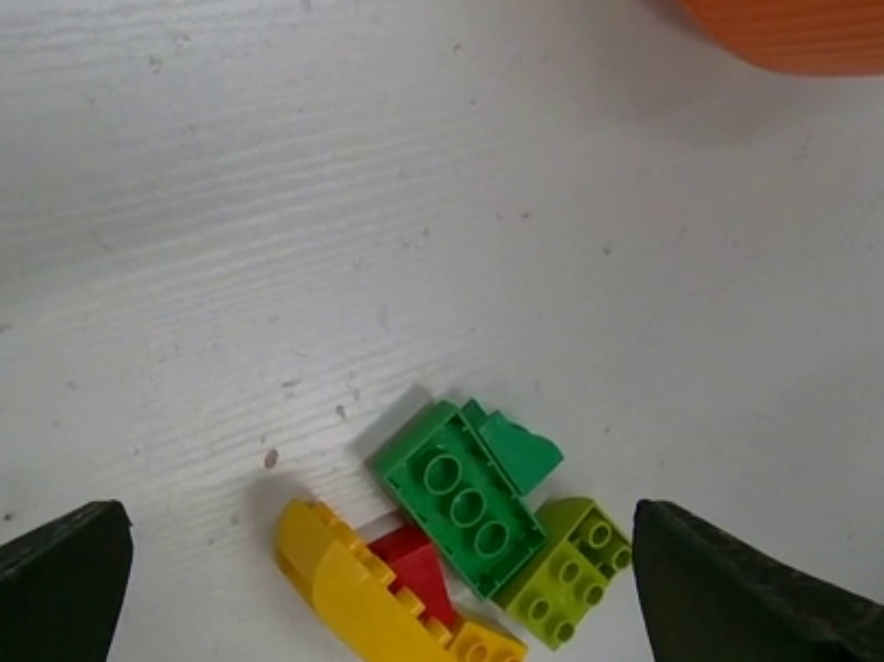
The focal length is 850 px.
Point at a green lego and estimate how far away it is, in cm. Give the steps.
Pixel: (433, 467)
Endpoints: (424, 531), (500, 469)
Size in pixels = √((500 - 424)² + (531 - 469)²) = 98 px
Real size ≈ 3.1 cm
Depth = focal length · real size / size in pixels = 850 · 3.1 / 98 = 26.9 cm
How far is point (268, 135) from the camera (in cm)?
21.7
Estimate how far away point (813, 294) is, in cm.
33.0
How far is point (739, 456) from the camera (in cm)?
33.6
